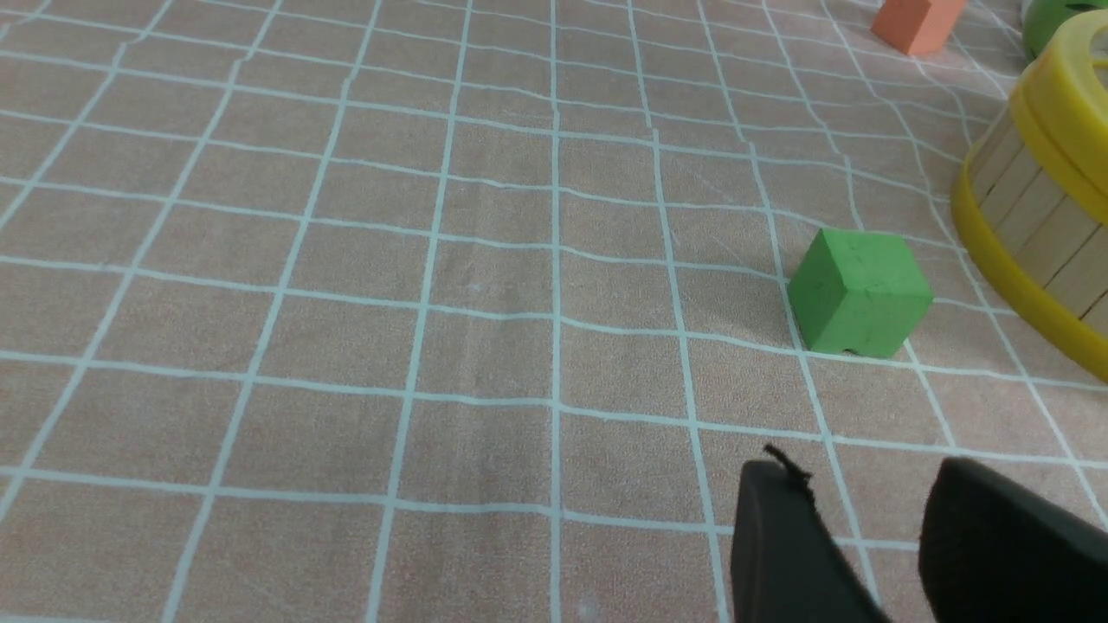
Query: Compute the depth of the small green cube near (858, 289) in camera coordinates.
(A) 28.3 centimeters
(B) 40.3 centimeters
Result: A
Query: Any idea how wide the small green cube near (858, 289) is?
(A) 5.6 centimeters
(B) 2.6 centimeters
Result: A
